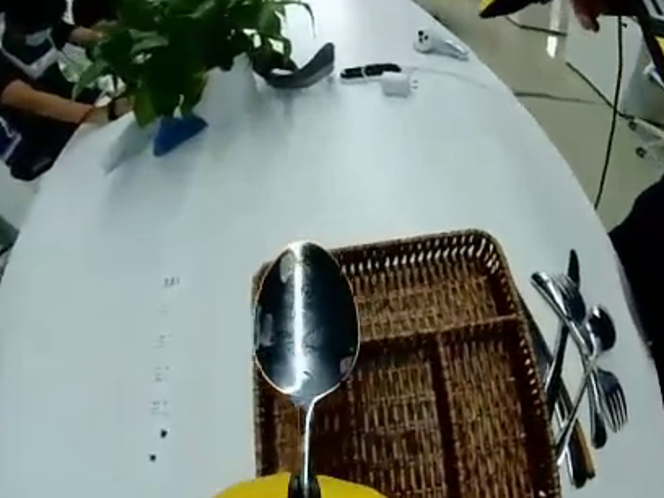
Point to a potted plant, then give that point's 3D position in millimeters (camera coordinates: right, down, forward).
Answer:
(187, 36), at (-200, -327, 409)

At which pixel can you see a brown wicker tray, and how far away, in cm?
(451, 407), 28.2 cm

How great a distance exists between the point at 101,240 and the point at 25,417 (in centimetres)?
35.0

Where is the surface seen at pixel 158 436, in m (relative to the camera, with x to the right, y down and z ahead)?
(-0.200, 0.210, 0.316)

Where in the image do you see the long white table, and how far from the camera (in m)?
(109, 327), 0.412 m

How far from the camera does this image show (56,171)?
758mm

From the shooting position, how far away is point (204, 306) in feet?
1.316

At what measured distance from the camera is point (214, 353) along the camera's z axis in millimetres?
364

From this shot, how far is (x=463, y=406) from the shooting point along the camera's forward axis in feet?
0.924

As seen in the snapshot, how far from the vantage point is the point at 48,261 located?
0.536 meters

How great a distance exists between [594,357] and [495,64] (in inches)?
93.05

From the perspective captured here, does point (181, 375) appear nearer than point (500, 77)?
Yes

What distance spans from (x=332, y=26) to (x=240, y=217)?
0.725m

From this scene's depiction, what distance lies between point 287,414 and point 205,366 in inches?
4.65

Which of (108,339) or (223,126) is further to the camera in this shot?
(223,126)

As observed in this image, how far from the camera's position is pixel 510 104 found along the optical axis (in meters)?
0.534

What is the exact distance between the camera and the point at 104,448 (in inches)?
12.31

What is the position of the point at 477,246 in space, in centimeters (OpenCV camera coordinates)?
(15.6, -0.7, 34.9)

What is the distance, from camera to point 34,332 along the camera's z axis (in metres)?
0.442

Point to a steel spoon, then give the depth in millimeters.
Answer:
(306, 327), 133 millimeters

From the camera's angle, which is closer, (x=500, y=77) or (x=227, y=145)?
(x=227, y=145)
